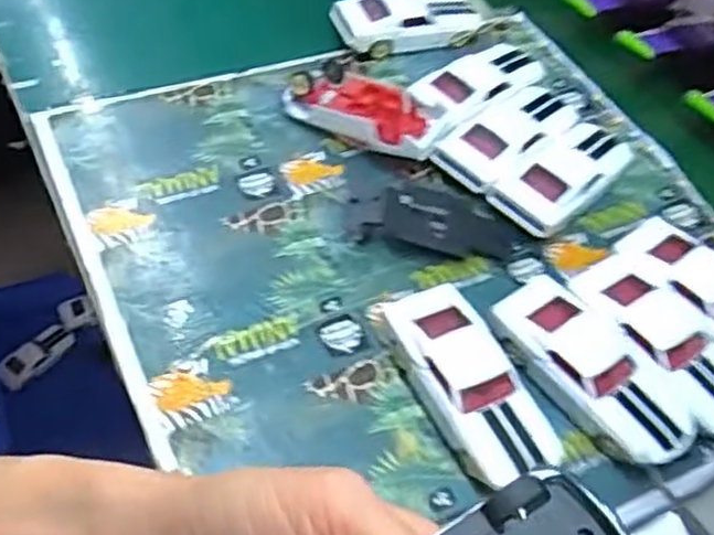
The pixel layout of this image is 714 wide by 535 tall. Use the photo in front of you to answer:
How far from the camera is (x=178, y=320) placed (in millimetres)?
466

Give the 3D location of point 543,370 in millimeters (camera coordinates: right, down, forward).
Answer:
(112, 62, 457)

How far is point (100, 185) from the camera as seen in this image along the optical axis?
526 mm

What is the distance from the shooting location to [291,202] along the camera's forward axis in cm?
54.2

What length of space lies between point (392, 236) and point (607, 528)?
0.310 m

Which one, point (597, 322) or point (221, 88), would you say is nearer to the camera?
point (597, 322)

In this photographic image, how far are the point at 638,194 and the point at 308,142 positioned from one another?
257 mm

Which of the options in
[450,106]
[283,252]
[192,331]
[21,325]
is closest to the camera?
[192,331]

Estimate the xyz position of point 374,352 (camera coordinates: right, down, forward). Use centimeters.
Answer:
(1.1, 5.3, 47.1)

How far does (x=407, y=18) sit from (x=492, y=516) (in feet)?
1.662

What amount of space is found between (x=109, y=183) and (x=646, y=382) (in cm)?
37.7

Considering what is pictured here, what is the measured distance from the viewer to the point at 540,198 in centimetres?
53.9

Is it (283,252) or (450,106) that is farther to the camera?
(450,106)

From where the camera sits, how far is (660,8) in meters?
0.741

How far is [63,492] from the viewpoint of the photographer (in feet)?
0.828

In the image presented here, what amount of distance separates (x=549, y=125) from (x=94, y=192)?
343 mm

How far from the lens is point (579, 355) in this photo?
454 mm

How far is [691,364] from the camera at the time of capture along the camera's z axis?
468 mm

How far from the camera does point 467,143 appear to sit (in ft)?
1.835

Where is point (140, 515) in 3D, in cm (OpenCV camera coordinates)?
(-6.8, 7.8, 23.3)

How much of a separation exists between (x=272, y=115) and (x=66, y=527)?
1.339 feet

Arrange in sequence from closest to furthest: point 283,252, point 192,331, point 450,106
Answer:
point 192,331, point 283,252, point 450,106

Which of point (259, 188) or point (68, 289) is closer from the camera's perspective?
point (259, 188)
